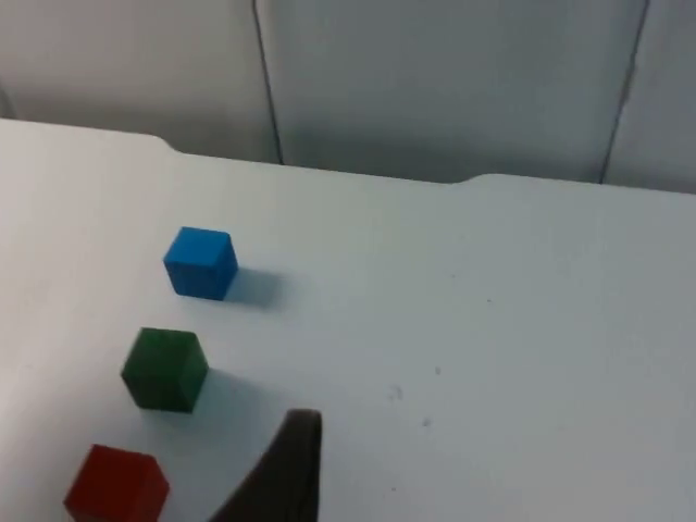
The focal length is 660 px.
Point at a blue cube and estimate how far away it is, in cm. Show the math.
Location: (201, 262)
Endpoints: (165, 258), (236, 268)
Apparent size = √((236 − 165)² + (268 − 258)²) = 72 px
Real size ≈ 7.1 cm
Distance from the camera = focal length × real size ÷ apparent size = 660 × 7.1 ÷ 72 = 65.1 cm
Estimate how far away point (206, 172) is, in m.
0.795
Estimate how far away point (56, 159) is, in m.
0.822
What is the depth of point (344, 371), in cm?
58.9
